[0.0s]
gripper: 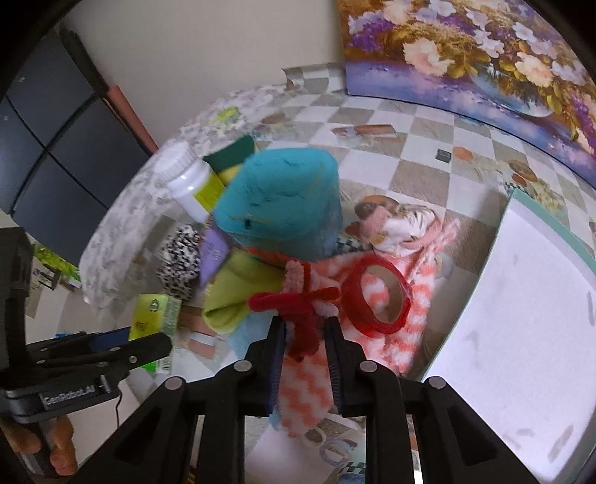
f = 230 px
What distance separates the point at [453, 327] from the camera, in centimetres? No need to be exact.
13 centimeters.
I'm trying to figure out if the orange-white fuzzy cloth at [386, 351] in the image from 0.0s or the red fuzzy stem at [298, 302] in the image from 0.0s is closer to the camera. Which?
The red fuzzy stem.
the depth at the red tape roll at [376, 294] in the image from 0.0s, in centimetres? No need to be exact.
17 centimeters.
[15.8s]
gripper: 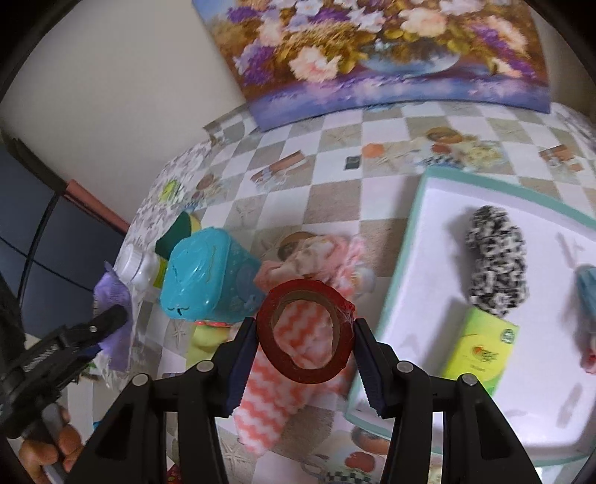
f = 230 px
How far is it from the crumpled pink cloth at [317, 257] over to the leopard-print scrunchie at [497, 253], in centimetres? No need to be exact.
14 centimeters.
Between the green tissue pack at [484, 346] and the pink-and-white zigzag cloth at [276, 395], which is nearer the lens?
The green tissue pack.
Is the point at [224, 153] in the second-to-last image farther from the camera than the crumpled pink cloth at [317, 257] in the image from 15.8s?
Yes.
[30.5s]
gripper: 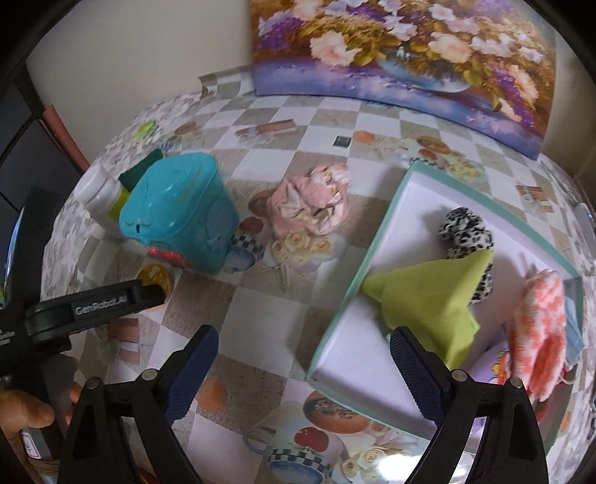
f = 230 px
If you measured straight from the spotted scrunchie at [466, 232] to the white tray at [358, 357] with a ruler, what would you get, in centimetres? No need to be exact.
14 centimeters.
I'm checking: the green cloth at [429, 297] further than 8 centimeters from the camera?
Yes.
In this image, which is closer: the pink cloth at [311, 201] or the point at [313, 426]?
The point at [313, 426].
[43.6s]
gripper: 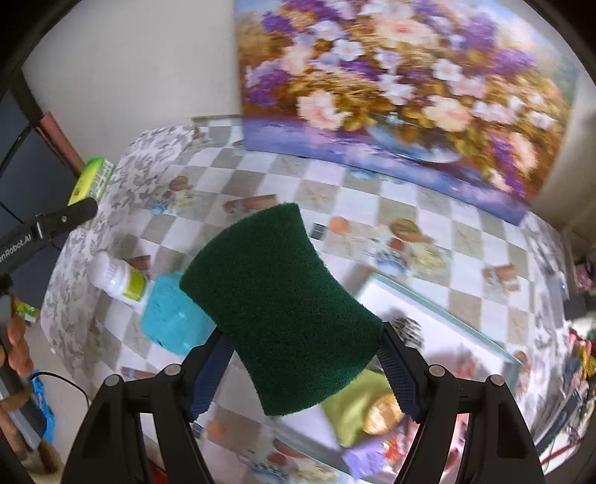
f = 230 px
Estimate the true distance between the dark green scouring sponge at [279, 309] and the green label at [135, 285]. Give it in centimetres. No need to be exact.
30 centimeters.
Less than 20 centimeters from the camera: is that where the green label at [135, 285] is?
No.
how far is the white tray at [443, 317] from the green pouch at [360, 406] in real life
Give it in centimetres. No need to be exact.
16 centimeters.
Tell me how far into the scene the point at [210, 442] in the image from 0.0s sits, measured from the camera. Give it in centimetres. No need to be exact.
4 centimeters.
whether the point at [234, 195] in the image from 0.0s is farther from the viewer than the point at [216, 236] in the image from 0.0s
No.
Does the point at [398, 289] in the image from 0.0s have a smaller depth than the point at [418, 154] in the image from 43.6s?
Yes.
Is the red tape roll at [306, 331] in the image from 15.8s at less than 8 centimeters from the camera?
No.
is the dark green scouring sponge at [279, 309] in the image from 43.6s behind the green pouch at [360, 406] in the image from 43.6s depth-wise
No.
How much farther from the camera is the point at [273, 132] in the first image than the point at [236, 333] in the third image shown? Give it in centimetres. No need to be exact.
16 centimeters.
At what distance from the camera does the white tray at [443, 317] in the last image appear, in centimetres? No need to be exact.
25 centimeters.
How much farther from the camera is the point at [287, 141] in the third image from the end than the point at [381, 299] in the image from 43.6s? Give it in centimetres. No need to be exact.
7 centimeters.
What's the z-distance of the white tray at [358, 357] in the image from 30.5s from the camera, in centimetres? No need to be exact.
16 centimeters.
